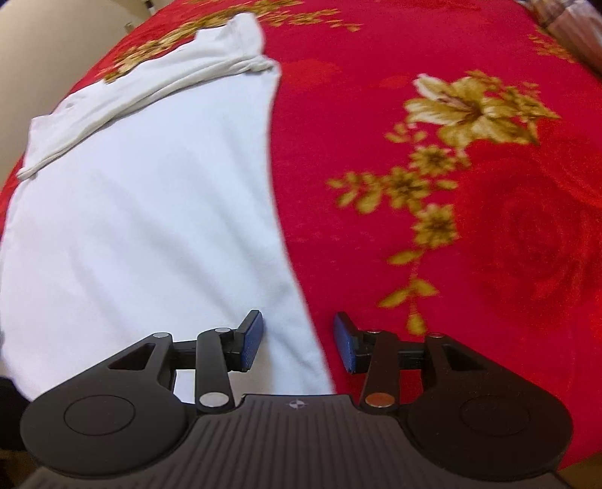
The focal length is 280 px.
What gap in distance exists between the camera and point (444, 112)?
0.210m

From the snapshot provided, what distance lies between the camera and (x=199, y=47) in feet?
0.985

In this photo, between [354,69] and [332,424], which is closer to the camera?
[332,424]

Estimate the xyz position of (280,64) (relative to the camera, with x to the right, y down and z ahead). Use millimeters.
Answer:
(-19, -221, 280)

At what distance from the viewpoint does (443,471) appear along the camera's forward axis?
33 millimetres

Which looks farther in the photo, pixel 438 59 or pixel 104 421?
pixel 438 59

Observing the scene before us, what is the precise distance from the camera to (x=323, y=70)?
10.24 inches

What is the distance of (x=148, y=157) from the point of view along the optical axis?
23.9cm

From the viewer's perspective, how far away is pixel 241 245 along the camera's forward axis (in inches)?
7.30

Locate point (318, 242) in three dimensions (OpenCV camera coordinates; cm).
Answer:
(1.4, -0.6, 17.9)

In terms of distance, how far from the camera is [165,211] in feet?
0.679

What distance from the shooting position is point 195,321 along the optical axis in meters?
0.170

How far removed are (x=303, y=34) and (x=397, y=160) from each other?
281 millimetres

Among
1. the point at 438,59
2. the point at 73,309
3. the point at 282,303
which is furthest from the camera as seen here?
the point at 438,59

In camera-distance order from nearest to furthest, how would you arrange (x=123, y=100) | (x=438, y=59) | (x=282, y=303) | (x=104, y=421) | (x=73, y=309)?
(x=104, y=421), (x=282, y=303), (x=73, y=309), (x=438, y=59), (x=123, y=100)

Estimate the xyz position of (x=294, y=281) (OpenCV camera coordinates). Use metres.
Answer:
(-0.002, 0.018, 0.170)

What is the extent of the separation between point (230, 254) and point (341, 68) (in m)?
0.233

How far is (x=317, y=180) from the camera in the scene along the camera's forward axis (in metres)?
0.198

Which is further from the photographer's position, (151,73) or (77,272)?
(151,73)

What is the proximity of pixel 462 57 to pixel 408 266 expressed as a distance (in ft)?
1.024

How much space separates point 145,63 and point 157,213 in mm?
352

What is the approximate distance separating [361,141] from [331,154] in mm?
28

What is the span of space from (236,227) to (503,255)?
0.185 m
